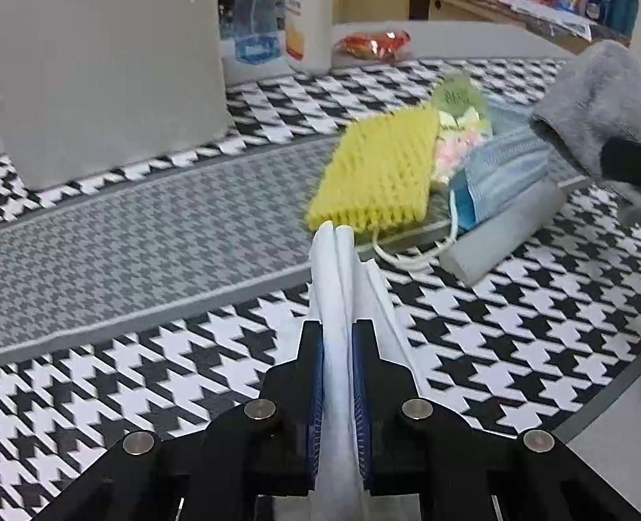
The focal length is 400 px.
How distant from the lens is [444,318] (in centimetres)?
17.2

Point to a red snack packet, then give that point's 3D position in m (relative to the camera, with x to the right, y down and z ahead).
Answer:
(374, 44), at (0.056, -0.228, 0.372)

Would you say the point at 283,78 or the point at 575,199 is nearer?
the point at 575,199

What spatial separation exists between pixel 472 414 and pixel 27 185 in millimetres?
313

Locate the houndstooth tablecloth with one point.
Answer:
(11, 425)

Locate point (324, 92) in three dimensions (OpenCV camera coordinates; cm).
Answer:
(0.2, -14.8, 32.7)

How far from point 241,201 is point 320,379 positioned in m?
0.15

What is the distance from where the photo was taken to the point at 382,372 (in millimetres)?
94

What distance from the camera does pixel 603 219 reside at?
8.55 inches

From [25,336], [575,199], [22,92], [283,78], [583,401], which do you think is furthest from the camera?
[283,78]

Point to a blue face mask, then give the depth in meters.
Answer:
(502, 167), 0.199 meters

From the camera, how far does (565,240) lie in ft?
0.67

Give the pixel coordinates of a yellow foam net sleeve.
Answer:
(374, 174)

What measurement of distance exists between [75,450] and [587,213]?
31.6 cm

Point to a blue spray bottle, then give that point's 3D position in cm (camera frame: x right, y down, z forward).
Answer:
(256,15), at (-6.8, -24.8, 34.3)

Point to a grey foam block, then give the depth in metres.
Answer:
[509, 225], 0.200 metres

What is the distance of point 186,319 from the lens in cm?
17.3

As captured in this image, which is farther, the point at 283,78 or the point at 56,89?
the point at 283,78

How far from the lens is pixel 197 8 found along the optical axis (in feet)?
0.63

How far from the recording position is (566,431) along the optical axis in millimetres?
131

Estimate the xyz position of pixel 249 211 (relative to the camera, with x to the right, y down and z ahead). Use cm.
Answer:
(-4.1, -2.8, 22.2)

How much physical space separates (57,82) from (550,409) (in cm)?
31.8

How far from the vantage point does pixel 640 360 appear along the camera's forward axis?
14.7 centimetres
